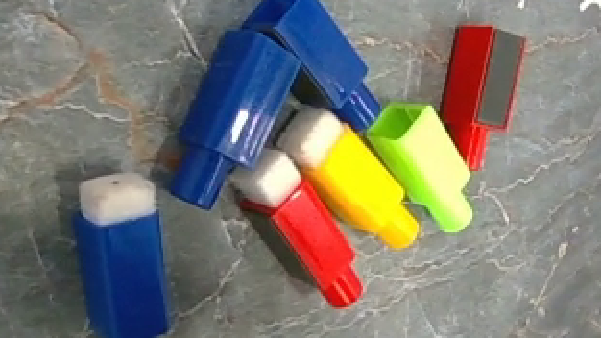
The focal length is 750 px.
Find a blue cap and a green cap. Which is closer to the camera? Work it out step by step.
Blue cap: at (248, 79), depth: about 13.7 cm
Green cap: at (411, 139), depth: about 16.4 cm
Depths: 13.7 < 16.4
Answer: blue cap
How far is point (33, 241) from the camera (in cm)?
13.5
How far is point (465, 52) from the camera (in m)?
0.18
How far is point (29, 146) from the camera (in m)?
0.13
